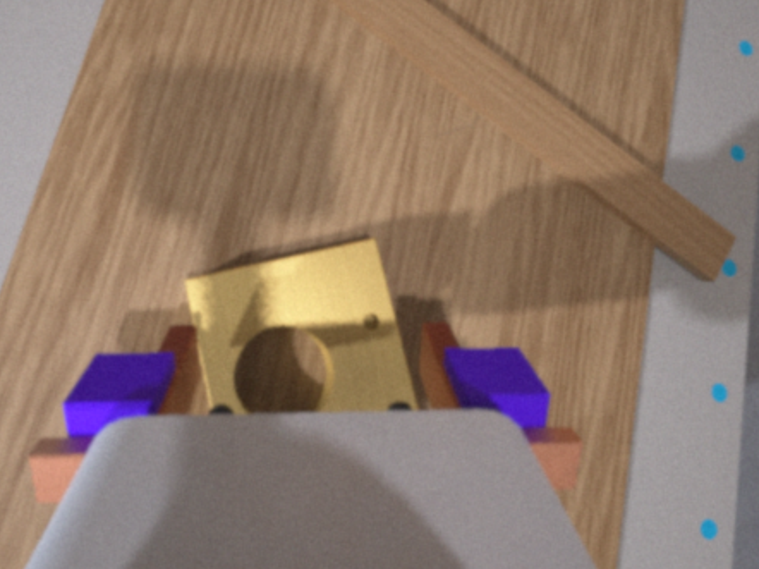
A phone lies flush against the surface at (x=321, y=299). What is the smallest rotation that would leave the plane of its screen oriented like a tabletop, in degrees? Approx. 0°.
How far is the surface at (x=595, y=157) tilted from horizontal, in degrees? Approx. 0°.
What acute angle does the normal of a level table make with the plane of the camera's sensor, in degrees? Approx. 74°.
